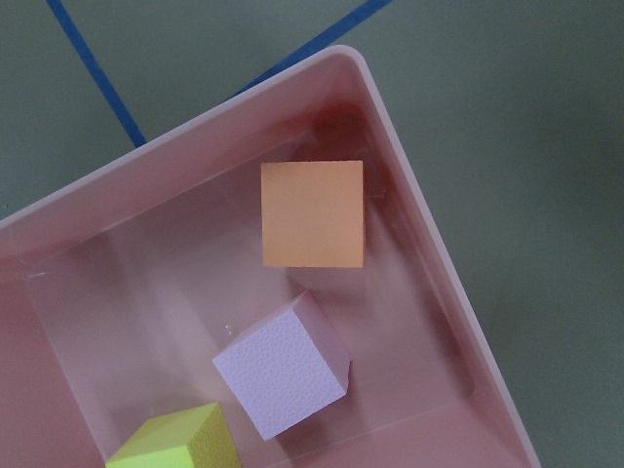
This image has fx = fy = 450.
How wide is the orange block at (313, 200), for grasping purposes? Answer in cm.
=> roughly 6.1 cm
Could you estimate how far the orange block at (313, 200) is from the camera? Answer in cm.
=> roughly 27.0 cm
